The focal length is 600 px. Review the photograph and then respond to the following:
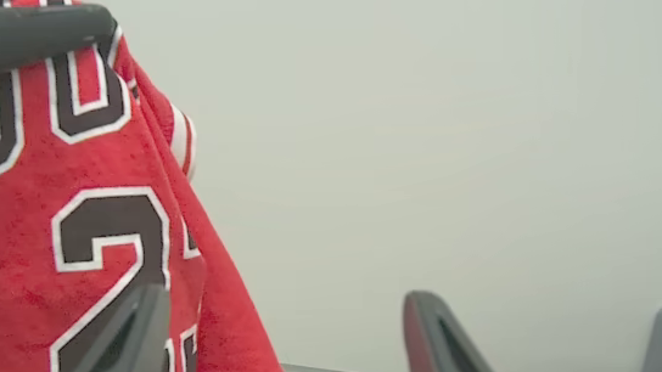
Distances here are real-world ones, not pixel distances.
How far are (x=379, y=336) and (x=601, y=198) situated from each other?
0.321 metres

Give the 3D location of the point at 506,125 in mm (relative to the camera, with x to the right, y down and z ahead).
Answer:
(190, -63, 677)

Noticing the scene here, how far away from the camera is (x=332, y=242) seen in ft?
2.507

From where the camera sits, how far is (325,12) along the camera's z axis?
68.0 centimetres

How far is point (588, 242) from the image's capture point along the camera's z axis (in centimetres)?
69.7

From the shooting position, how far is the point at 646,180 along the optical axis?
26.16 inches

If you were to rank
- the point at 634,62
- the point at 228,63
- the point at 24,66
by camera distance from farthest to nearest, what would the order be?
the point at 228,63 → the point at 634,62 → the point at 24,66

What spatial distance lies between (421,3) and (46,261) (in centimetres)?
56.9

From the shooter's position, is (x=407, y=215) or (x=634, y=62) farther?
(x=407, y=215)

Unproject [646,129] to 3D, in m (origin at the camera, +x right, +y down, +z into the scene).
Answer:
(0.327, -0.057, 0.650)

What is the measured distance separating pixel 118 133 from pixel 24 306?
0.055 metres

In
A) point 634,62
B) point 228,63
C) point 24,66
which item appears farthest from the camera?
point 228,63

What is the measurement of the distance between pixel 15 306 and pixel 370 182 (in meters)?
0.592

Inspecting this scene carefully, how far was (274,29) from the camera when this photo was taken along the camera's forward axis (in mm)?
697

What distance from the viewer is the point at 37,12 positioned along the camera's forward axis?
0.531ft

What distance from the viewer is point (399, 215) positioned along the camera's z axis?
0.734 metres

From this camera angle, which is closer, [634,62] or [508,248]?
[634,62]

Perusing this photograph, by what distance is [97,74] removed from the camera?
17.3cm

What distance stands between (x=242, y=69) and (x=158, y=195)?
568 mm

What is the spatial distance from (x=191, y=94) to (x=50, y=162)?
0.594 metres

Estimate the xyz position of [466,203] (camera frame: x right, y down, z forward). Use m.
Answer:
(0.157, 0.023, 0.712)

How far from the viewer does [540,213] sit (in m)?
0.699

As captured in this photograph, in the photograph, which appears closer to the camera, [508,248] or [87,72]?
[87,72]
